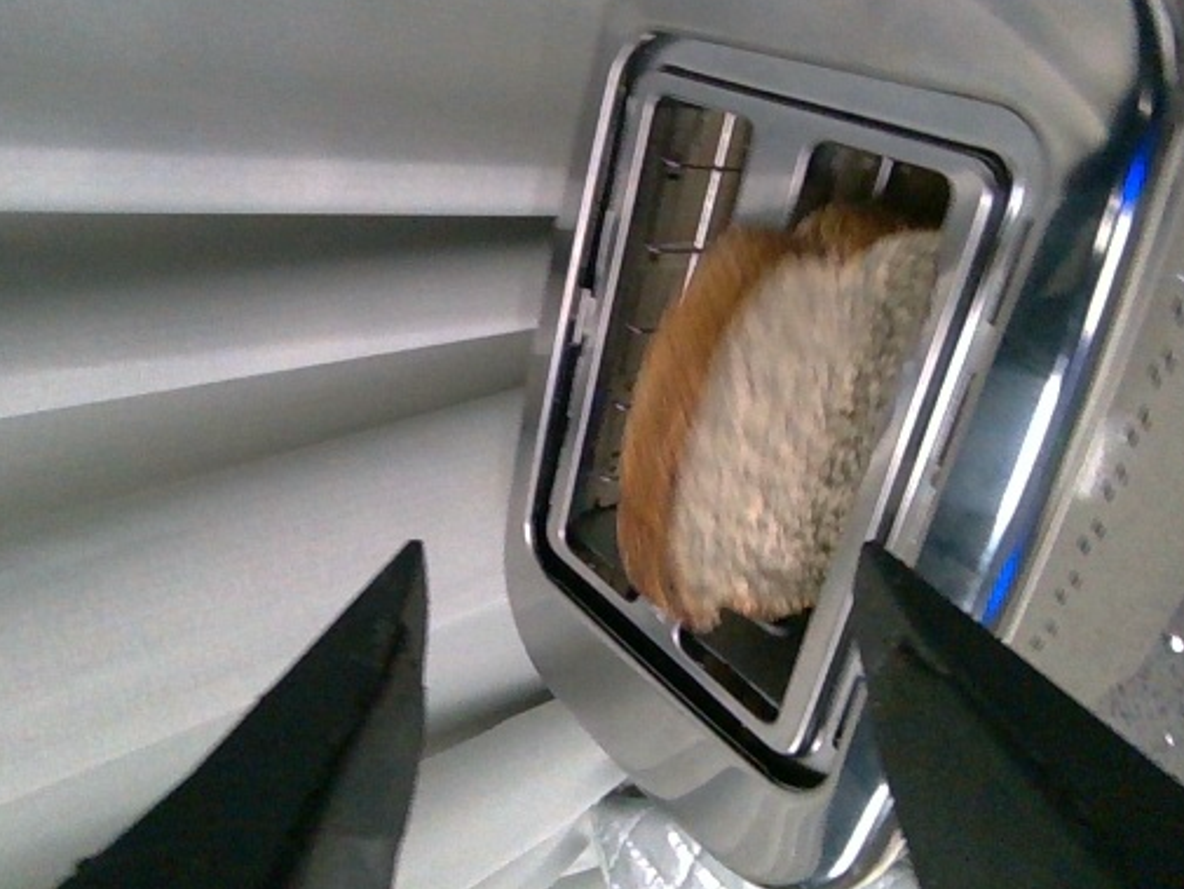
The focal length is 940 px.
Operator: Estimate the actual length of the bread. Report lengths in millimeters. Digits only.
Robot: 106
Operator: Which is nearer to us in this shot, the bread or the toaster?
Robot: toaster
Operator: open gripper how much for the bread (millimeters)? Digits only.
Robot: 54
